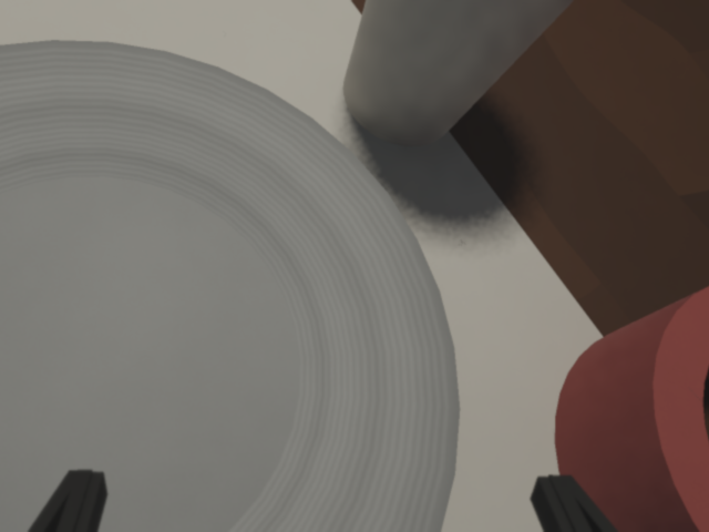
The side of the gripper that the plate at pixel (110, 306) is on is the left.
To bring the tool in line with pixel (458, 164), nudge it right.
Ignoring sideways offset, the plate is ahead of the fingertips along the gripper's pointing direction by 0.092 m.
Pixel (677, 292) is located 0.216 m from the end effector's fingertips.
